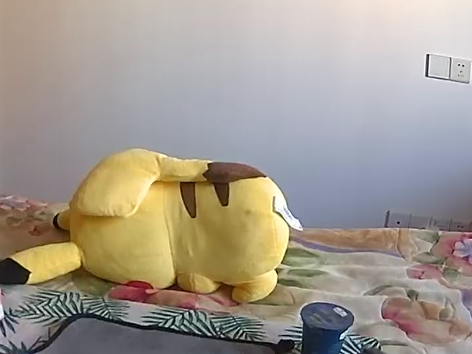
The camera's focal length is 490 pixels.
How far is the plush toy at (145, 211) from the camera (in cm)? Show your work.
Physical size ≈ 21.6 cm
Opposite edges: (140, 280), (150, 151)
Size in pixels = sqrt((150 - 140)^2 + (280 - 151)^2) = 129 px
Depth = focal length * physical size / size in pixels = 490 * 21.6 / 129 = 82.0 cm
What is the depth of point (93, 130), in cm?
186.6
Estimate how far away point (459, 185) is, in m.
1.58
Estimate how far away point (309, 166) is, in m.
1.71
